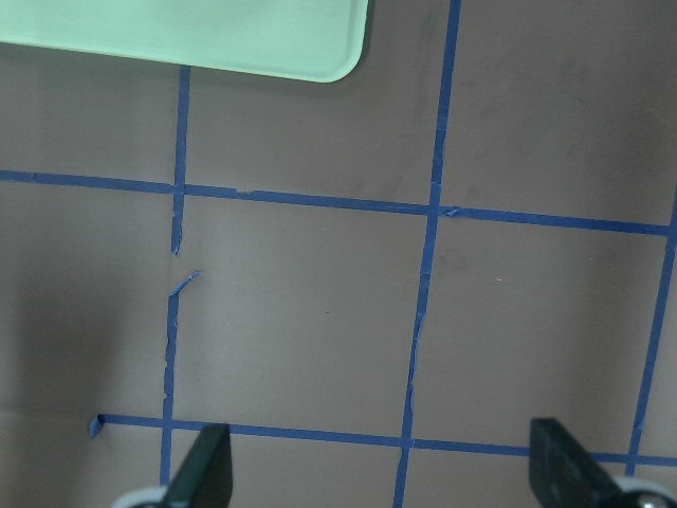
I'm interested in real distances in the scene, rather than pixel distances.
Q: Length of the straight line joining point (590, 442) and point (370, 430)?
A: Approximately 0.23 m
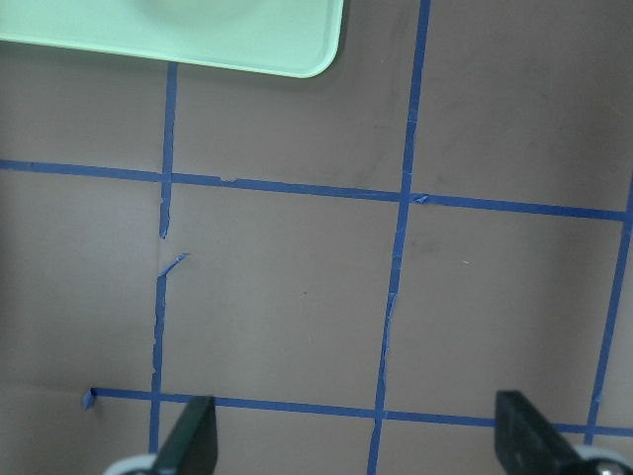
Q: Length of the straight line joining point (551, 406) and point (540, 44)?
A: Approximately 0.38 m
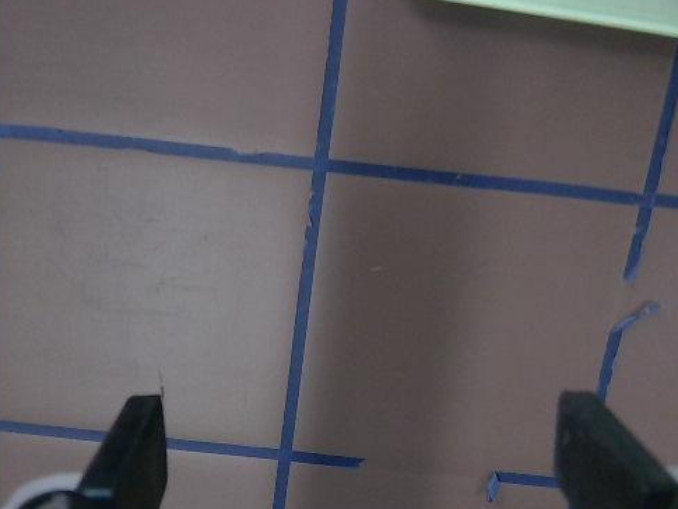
Q: Length of the straight line joining point (618, 450) and point (73, 189)?
A: Approximately 0.43 m
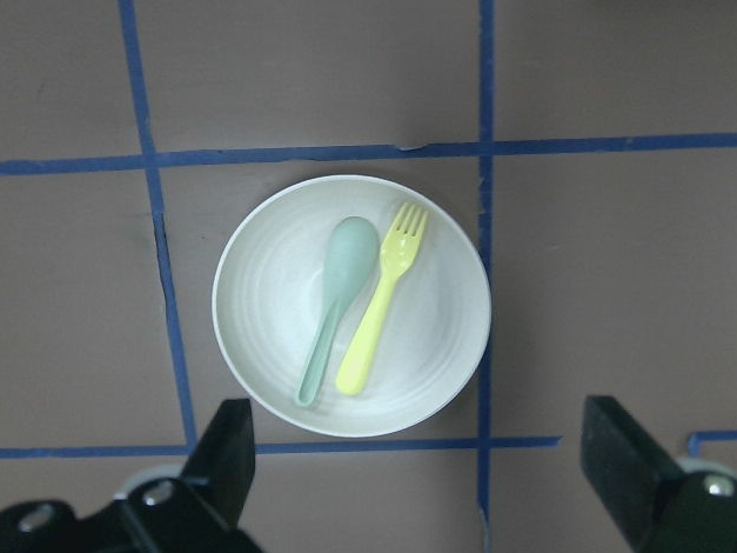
Q: Length of the straight line joining point (12, 380) and point (443, 157)?
A: Approximately 0.39 m
